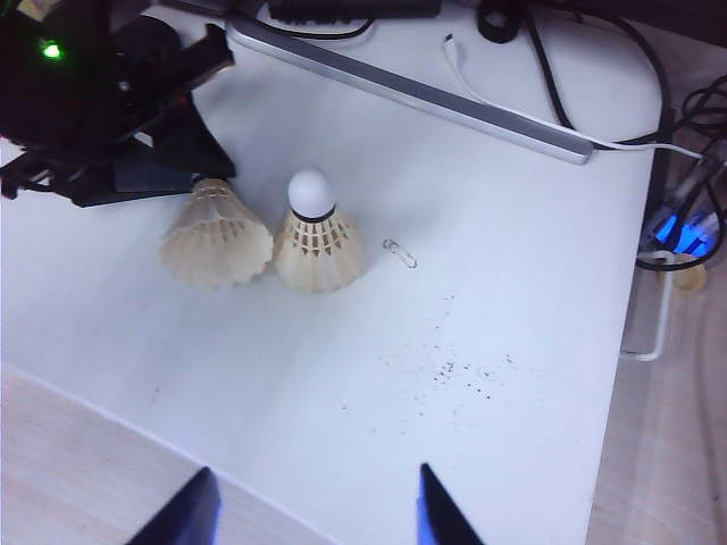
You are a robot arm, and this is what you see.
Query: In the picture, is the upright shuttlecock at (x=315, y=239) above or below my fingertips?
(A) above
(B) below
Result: (A)
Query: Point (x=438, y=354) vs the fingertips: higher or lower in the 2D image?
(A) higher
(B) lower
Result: (A)
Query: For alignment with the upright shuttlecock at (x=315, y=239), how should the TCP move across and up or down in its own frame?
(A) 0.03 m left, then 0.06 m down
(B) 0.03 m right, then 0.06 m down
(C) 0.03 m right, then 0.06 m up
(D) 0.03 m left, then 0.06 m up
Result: (A)
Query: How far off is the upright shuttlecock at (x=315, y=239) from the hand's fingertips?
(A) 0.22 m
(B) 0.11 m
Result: (A)
